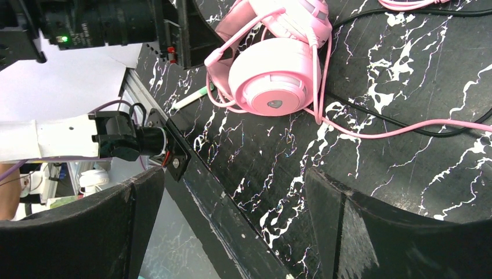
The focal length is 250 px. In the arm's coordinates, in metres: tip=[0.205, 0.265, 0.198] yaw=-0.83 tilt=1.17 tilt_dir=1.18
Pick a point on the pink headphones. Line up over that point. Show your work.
Pink headphones: pixel (268, 83)
Where the gripper would land: (353, 170)
Offset right in the picture ≈ -0.044 m
Offset up in the picture ≈ 0.088 m
Picture right, in the arm's axes = (cos(yaw), sin(yaw)) = (cos(-0.83), sin(-0.83)) = (0.675, -0.738)
Picture up, in the arm's axes = (-sin(yaw), cos(yaw)) = (0.738, 0.675)
Move = offset right × picture right + offset up × picture up = -0.044 × (0.675, -0.738) + 0.088 × (0.738, 0.675) = (0.035, 0.092) m
Goal = tip + move = (0.205, 0.265) + (0.035, 0.092) = (0.240, 0.357) m
Distance to move = √(0.035² + 0.092²) = 0.098 m
Lined up to begin with (within 0.02 m)? 0.098 ≥ 0.02, so no
